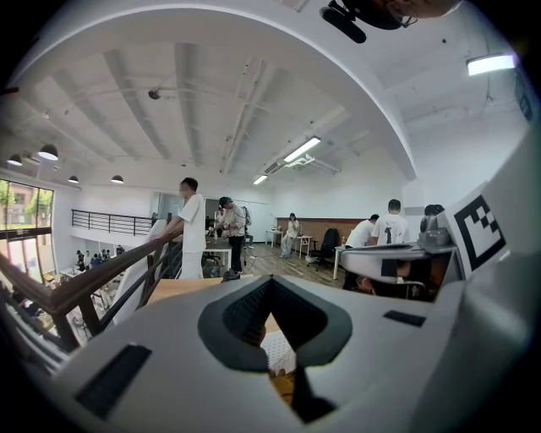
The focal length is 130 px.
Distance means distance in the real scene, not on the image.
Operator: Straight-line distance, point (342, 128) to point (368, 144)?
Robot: They're about 0.86 m apart.
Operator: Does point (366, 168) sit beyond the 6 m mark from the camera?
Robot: nope
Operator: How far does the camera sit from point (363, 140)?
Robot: The depth is 2.36 m.
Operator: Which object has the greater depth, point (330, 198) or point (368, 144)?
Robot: Point (330, 198) is farther.
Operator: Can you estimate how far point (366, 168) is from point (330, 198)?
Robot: About 1.31 m apart.
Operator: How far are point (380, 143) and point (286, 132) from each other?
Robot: Best guess: 2.33 m.
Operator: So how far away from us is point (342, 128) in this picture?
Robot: Roughly 2.19 m from the viewpoint.
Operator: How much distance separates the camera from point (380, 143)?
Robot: Approximately 2.21 m.
